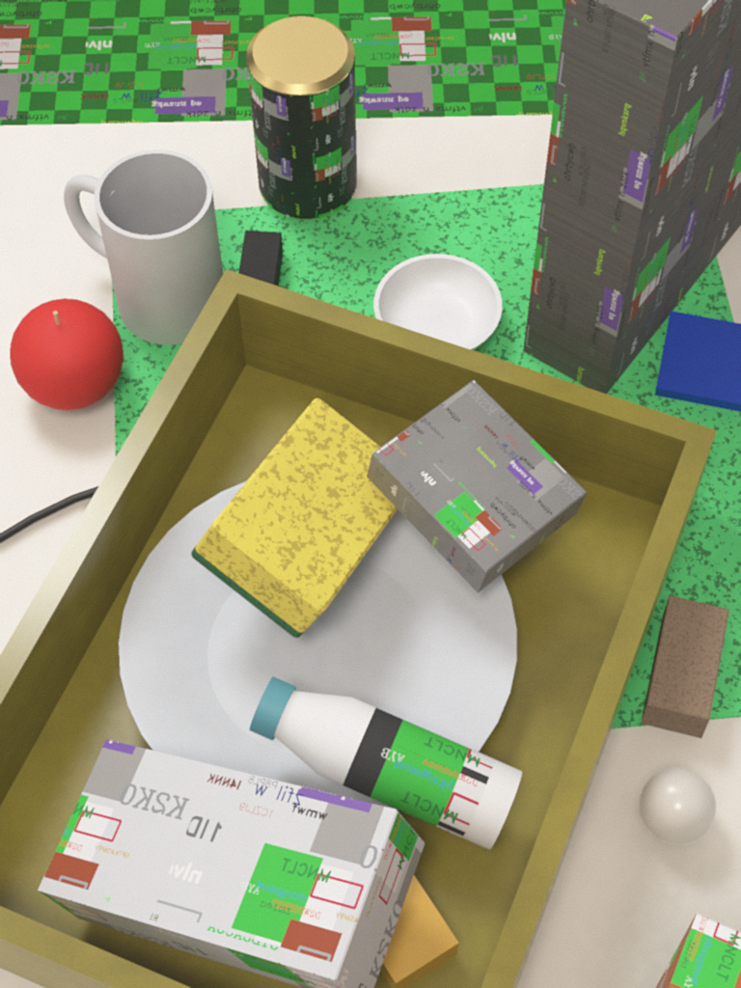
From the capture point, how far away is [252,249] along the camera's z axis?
1.05 meters

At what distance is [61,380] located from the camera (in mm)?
964

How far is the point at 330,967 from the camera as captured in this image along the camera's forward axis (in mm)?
728

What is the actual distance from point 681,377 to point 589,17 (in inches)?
11.27

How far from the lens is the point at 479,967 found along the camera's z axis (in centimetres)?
82.8

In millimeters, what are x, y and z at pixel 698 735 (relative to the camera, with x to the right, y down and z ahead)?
(178, 131, 892)

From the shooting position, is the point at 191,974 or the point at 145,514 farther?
the point at 145,514

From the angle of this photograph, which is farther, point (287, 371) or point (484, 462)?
point (287, 371)

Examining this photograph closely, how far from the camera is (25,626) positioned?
849mm

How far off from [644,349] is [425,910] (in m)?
0.39

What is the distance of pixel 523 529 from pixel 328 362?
184 millimetres

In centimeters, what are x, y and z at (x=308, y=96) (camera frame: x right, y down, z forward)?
(-3.7, -23.9, 98.6)

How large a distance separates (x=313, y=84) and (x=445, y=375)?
0.20m

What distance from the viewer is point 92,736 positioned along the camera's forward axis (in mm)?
894

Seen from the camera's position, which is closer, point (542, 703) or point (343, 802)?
point (343, 802)

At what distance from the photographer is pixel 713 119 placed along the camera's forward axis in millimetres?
887

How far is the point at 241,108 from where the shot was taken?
6.741 feet

